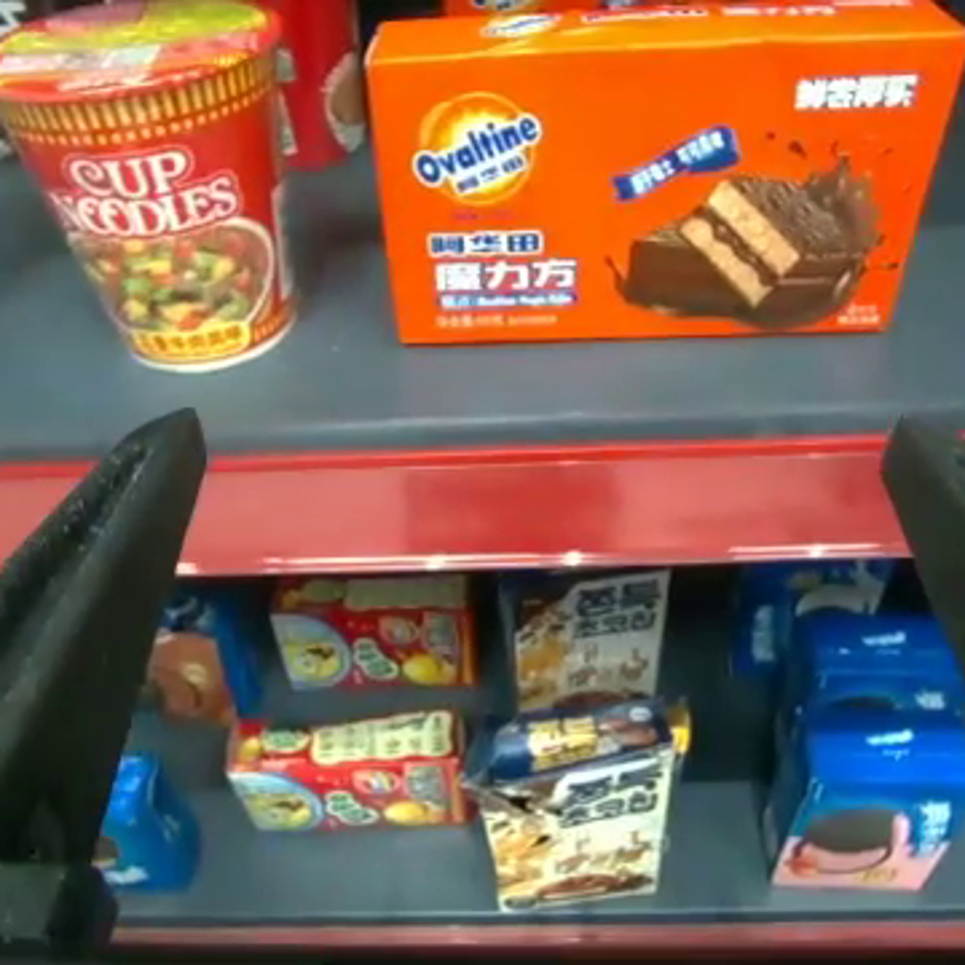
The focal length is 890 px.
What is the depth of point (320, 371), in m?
0.314
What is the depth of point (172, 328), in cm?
30.6
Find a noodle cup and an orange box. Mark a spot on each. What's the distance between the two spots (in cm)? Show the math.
Noodle cup: pixel (132, 175), depth: about 26.3 cm
Orange box: pixel (660, 164), depth: about 27.5 cm
Difference across the image: about 16.0 cm
Depth difference = 27.5 - 26.3 = 1.2 cm
Distance = sqrt(difference across the image^2 + depth difference^2) = sqrt(16.0^2 + 1.2^2) = 16.0 cm
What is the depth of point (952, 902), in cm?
57.2
